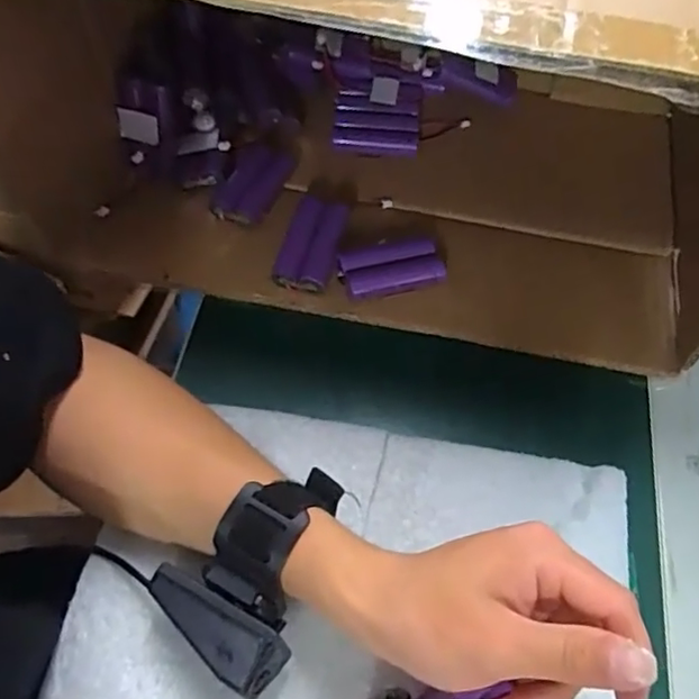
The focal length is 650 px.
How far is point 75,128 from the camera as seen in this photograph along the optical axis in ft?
1.409

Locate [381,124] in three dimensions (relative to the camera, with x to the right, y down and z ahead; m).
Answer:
(0.028, -0.174, 0.512)

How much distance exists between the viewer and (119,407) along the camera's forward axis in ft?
1.088

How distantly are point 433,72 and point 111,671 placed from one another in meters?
0.466

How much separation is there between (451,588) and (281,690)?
117 millimetres

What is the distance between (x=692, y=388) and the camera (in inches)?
16.02

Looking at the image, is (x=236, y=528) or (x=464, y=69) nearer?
(x=236, y=528)

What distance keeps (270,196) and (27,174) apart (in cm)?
15.3

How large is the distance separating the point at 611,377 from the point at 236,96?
34.9 centimetres

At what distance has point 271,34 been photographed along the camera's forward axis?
506mm

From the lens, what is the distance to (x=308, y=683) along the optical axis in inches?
12.30

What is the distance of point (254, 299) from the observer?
438 mm

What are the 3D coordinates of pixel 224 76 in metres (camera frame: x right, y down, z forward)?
(-0.092, -0.205, 0.511)

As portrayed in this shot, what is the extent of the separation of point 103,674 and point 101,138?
33.1 cm

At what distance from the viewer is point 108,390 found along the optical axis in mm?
336

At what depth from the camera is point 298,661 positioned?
316mm

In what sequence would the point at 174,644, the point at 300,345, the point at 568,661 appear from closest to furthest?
the point at 568,661 < the point at 174,644 < the point at 300,345

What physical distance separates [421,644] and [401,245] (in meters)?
0.270

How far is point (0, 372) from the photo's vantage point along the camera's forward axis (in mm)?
293

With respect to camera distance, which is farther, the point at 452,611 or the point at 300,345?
the point at 300,345

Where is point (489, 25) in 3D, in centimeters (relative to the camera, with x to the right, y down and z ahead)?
(5.8, -13.0, 26.2)

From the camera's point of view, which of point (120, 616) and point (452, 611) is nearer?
point (452, 611)

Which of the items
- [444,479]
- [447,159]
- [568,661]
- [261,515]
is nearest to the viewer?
[568,661]
